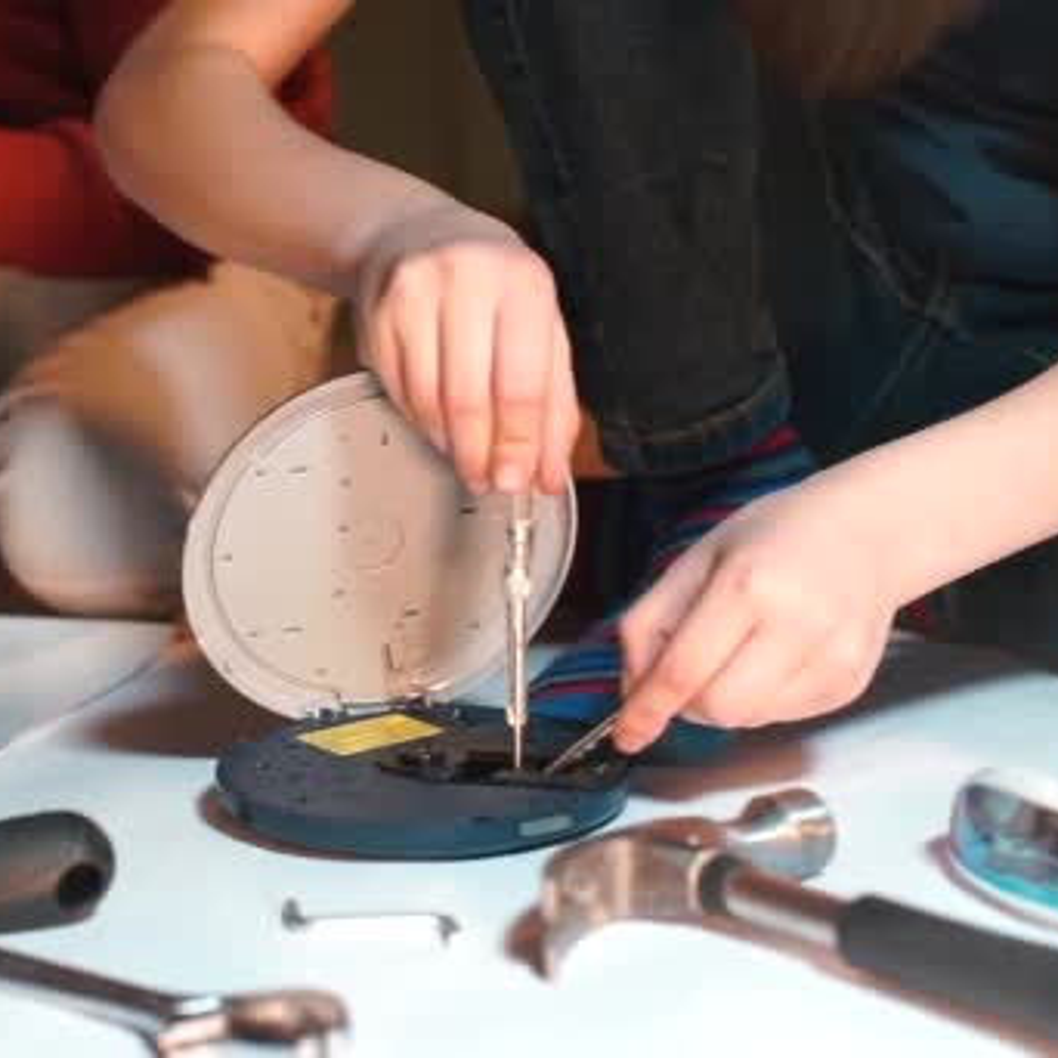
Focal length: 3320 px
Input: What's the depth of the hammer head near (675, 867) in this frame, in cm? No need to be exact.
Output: Around 99 centimeters
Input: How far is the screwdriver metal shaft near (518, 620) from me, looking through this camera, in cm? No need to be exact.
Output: Around 109 centimeters
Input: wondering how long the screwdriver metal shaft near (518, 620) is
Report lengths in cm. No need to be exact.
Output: Around 9 centimeters
